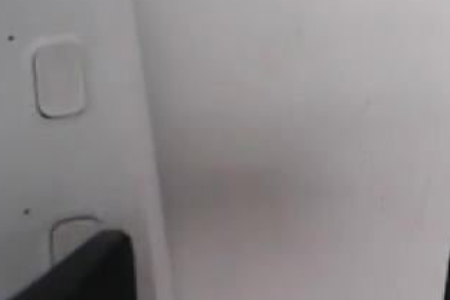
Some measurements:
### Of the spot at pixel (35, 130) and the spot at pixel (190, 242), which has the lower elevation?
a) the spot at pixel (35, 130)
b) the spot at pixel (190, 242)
b

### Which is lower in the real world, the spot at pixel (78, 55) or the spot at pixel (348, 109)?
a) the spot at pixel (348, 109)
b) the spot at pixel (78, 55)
a

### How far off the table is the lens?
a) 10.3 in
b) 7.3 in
b

